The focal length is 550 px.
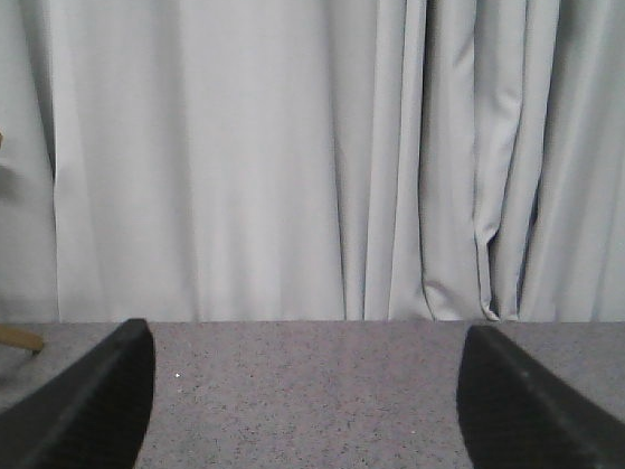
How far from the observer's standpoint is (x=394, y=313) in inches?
29.53

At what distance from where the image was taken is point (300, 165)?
654 millimetres

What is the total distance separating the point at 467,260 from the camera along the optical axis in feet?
2.311

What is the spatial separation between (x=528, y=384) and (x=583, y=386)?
632 millimetres

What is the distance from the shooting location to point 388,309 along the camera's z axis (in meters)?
0.748

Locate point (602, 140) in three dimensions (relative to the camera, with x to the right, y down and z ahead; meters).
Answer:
(0.359, -0.117, 0.685)

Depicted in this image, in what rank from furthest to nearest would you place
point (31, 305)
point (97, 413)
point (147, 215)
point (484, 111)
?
point (31, 305) → point (147, 215) → point (484, 111) → point (97, 413)

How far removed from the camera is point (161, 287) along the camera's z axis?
2.390 ft

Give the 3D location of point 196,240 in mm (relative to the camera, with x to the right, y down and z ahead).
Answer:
(-153, 7, 725)

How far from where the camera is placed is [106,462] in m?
0.091

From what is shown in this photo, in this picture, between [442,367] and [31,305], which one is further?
[31,305]

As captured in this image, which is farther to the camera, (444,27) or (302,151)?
(302,151)

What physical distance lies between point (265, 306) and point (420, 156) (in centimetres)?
28.6

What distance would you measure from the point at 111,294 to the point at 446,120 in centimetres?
47.6

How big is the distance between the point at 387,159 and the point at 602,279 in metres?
0.364

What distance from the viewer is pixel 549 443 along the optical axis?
3.19 inches

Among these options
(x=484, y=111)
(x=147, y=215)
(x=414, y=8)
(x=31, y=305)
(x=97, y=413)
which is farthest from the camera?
(x=31, y=305)

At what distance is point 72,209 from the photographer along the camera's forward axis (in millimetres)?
665

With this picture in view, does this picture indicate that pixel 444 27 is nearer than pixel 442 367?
Yes

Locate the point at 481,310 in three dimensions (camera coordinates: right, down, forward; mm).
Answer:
(227, 102, 751)

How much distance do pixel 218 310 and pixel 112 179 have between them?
22.5 cm

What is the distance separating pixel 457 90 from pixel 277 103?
203 millimetres

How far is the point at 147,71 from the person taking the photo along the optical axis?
61.2 centimetres
